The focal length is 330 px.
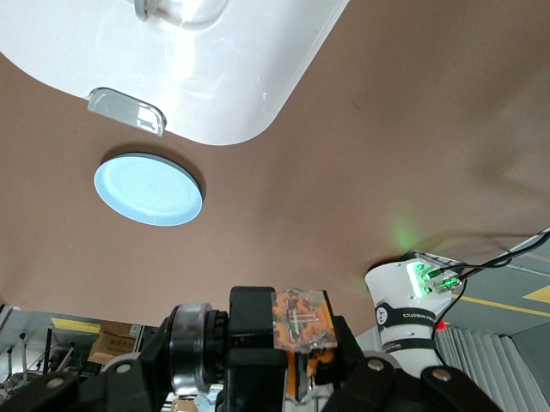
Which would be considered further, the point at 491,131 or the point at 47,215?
the point at 47,215

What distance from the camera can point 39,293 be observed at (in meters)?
0.989

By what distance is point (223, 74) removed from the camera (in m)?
0.267

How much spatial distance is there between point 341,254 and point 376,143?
1.098 ft

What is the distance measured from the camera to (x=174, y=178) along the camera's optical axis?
1.890 ft

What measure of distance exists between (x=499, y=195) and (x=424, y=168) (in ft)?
0.563

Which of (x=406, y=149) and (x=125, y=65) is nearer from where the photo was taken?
(x=125, y=65)

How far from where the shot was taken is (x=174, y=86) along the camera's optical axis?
10.80 inches

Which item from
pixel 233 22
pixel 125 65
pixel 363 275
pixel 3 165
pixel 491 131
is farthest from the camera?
pixel 363 275

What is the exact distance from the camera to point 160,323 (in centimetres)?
117.1

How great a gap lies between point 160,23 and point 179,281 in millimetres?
770

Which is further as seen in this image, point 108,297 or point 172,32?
point 108,297

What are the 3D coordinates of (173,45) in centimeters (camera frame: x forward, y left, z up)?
(24.8, 7.8, 12.2)

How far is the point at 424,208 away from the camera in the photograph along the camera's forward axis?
0.635 m

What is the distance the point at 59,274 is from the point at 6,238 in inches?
6.96

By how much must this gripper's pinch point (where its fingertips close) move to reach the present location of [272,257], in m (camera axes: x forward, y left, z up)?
(0.631, -0.001, -0.061)

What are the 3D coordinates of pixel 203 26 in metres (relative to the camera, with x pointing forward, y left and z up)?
(0.239, 0.053, 0.131)

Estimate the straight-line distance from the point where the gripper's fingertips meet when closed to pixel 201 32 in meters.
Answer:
0.208

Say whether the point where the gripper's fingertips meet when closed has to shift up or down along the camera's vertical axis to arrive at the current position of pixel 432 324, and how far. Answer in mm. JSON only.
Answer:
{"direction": "down", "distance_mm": 191}

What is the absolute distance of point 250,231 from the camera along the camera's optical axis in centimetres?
70.8

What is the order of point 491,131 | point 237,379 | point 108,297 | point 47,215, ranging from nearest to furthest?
point 237,379, point 491,131, point 47,215, point 108,297

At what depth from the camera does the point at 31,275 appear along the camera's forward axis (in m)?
0.901

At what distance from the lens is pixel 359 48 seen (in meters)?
0.399

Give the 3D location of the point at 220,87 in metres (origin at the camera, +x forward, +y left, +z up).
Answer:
(0.276, 0.047, 0.100)

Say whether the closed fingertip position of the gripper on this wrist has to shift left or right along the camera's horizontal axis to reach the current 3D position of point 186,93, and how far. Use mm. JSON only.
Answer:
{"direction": "left", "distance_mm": 66}

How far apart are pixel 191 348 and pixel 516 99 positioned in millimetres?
526

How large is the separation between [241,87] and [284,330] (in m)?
0.212
